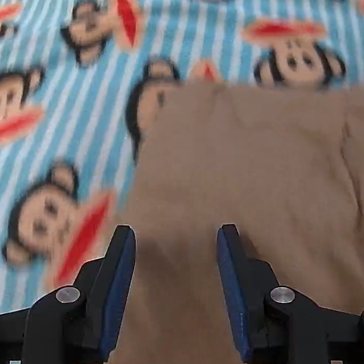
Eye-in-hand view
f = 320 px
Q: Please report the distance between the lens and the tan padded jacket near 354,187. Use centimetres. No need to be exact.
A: Depth: 14 centimetres.
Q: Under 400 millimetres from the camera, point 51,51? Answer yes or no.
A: Yes.
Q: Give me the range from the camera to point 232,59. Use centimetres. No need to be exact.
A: Roughly 22 centimetres.
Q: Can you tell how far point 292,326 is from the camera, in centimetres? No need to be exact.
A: 7 centimetres.
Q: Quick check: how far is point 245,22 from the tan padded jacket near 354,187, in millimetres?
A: It's about 156 millimetres.
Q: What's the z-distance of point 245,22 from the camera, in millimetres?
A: About 226 millimetres from the camera.
